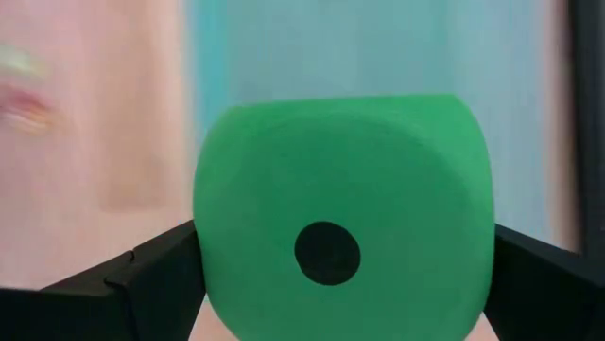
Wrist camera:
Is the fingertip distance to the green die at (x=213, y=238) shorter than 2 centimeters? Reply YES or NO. NO
